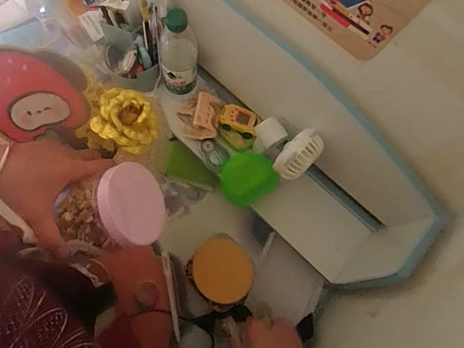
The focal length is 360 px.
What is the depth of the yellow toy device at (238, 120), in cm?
66.7
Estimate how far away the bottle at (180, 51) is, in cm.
59.9
